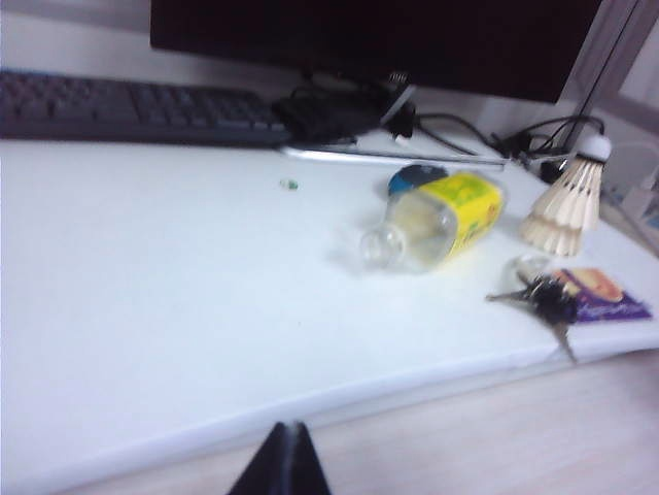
For the bottle versus the black keyboard at 42,105 in the camera frame, the vertical direction is down.
Answer: to be horizontally centred in the photo, the black keyboard at 42,105 moves right.
Which way the black keyboard at 42,105 moves to reach the bottle, left or right in the image: right.
